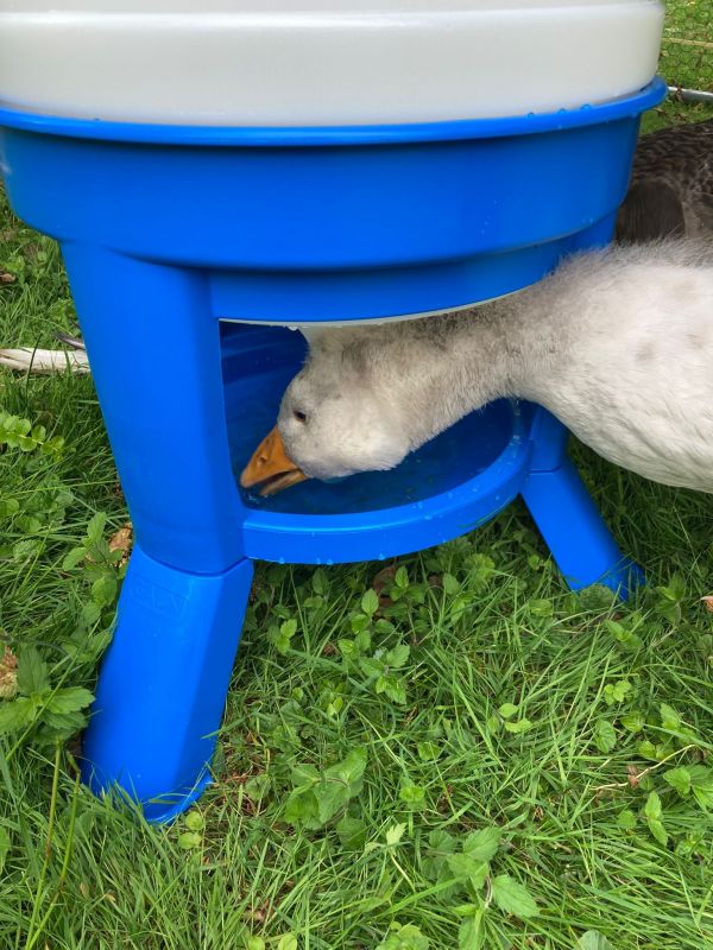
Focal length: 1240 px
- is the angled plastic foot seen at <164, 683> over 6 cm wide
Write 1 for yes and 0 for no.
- 1
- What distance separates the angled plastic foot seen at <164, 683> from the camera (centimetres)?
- 70.2 cm.
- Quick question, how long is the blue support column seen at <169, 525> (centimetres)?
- 30.5 cm.
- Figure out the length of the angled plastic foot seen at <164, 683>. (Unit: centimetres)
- 14.2 cm.
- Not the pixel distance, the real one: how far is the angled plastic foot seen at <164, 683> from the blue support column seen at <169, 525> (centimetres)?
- 9.1 cm.
